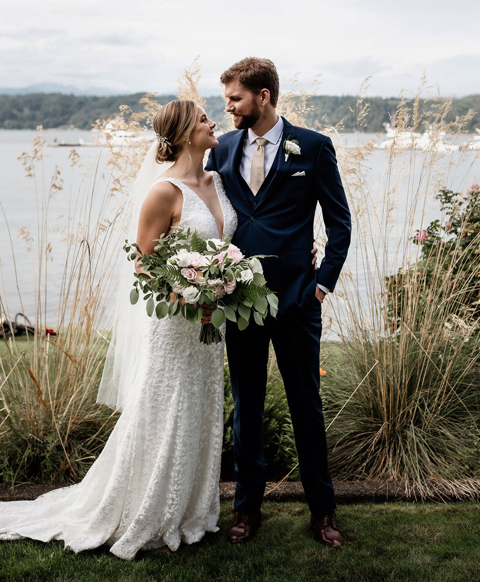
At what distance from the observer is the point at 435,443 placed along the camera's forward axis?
11.0 feet

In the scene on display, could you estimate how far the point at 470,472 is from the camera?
10.6 ft

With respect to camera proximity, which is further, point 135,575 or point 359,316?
point 359,316

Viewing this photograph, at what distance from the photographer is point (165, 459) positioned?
8.21ft

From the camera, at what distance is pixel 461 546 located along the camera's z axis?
2600 millimetres

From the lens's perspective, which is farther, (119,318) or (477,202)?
(477,202)

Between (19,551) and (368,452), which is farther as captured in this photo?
(368,452)

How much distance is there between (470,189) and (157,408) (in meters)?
2.88

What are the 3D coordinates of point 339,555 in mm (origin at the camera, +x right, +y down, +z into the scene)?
(478, 1268, 2525)

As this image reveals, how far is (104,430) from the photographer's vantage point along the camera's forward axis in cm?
343

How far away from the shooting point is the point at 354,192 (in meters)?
3.71

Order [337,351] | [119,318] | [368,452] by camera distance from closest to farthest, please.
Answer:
[119,318] → [368,452] → [337,351]

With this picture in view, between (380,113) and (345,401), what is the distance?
223cm

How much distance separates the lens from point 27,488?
10.0ft

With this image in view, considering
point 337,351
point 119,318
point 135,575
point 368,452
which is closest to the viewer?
point 135,575

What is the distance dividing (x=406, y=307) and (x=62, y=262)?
11503mm

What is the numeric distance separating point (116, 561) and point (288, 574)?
31.4 inches

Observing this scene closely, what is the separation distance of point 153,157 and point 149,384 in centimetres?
115

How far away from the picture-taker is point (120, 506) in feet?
8.44

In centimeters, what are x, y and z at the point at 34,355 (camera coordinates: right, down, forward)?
(-130, 41, 334)

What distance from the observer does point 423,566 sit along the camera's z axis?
244 cm

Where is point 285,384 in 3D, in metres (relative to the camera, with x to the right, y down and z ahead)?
(0.23, 0.48, 2.69)

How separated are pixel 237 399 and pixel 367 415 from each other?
1.19 meters
